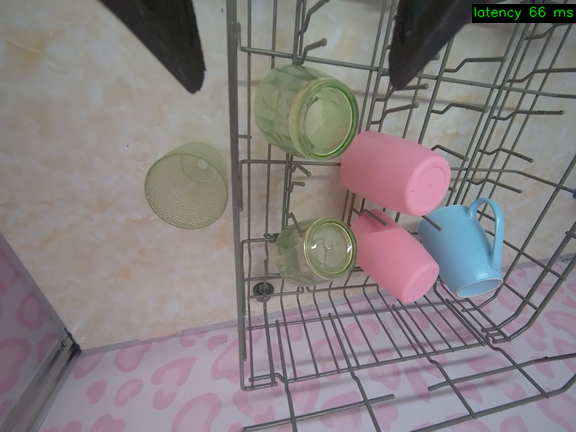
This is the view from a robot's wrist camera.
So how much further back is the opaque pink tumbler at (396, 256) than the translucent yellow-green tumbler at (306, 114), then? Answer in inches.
3.2

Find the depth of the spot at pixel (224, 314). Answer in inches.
18.1

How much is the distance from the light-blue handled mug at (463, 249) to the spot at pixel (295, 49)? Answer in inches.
12.3

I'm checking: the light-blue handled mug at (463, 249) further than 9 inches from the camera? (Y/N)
Y

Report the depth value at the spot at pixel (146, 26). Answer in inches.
2.5

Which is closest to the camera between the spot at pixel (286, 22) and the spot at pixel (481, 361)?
spot at pixel (286, 22)

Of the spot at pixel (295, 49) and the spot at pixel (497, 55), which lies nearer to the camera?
spot at pixel (295, 49)

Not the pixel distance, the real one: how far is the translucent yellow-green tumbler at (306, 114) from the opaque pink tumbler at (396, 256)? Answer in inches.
7.2

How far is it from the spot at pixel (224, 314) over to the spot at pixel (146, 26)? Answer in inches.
18.1

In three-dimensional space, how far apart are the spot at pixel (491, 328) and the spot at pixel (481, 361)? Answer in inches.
2.7

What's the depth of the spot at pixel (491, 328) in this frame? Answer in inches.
15.5

